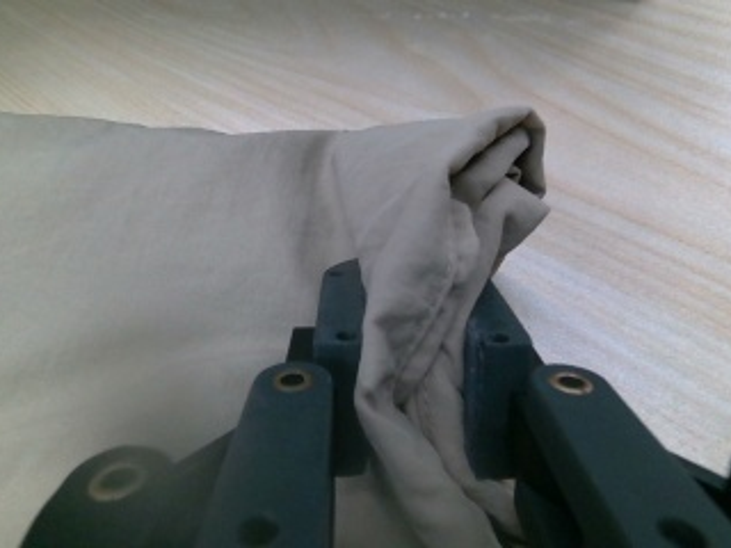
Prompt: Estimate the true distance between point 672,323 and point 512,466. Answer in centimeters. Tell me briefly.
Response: I get 6.7 centimetres.

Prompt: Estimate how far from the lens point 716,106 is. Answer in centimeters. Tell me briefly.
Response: 14.2 centimetres or so.

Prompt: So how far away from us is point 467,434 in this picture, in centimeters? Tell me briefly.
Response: 8.2 centimetres or so.

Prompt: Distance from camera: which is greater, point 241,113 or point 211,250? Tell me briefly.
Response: I think point 241,113.

